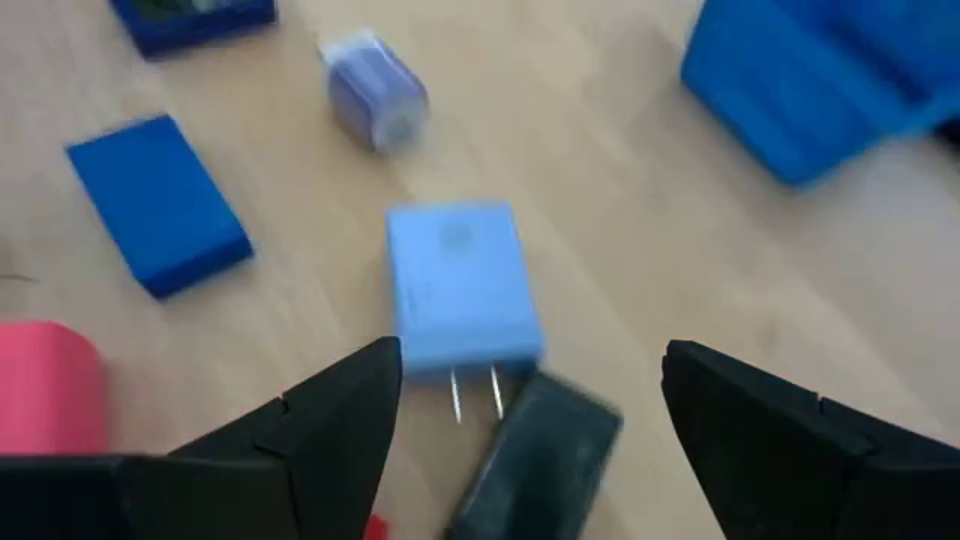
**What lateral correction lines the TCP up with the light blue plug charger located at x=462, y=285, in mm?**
left: 17 mm

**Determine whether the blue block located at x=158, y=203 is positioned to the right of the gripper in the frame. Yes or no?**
no

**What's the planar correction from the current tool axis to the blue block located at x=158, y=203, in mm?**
left: 115 mm, up: 22 mm

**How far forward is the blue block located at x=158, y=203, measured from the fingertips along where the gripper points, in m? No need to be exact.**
about 0.06 m

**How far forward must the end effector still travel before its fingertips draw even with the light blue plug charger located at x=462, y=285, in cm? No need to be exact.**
about 4 cm

